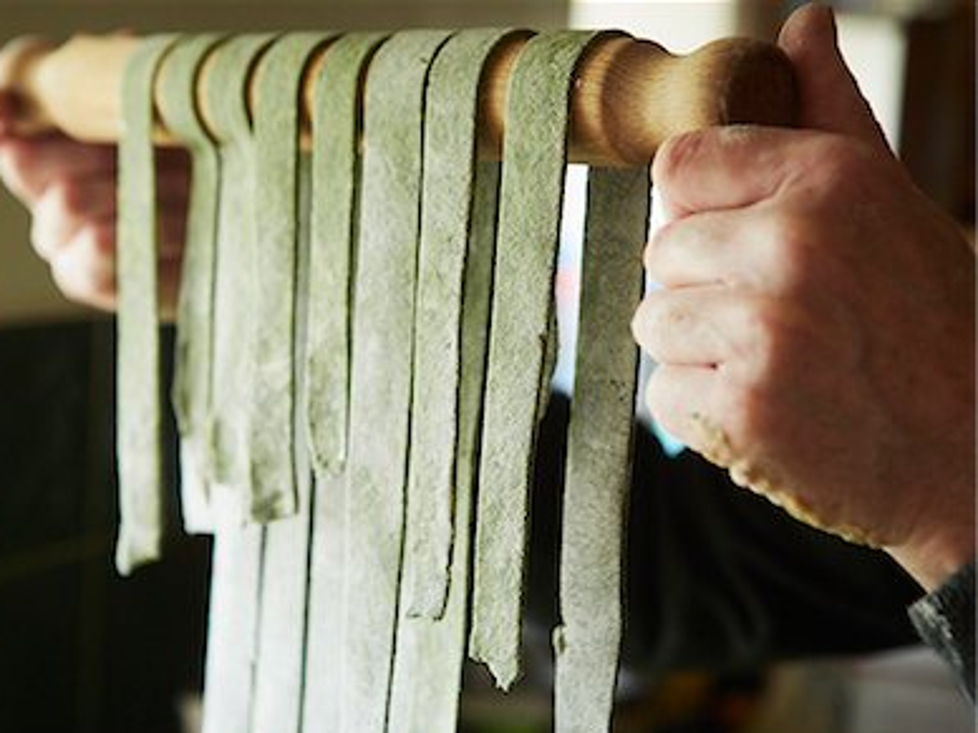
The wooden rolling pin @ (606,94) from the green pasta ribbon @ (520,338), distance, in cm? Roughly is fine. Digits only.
11
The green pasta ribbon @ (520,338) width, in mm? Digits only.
26
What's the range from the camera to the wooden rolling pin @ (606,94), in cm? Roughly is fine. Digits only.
117
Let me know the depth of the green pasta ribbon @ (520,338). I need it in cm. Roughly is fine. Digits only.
118
